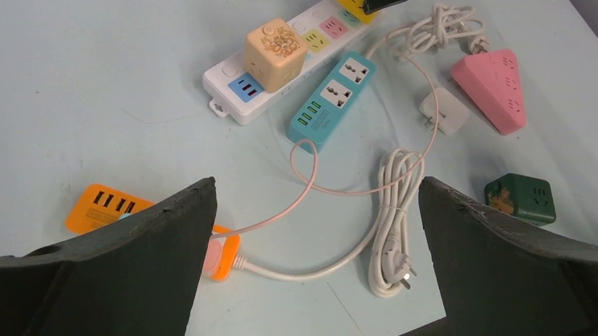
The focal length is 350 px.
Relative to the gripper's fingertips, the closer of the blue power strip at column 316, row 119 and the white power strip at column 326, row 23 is the blue power strip.
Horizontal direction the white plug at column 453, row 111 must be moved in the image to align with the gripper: left.
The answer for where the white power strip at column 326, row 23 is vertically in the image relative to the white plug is up.
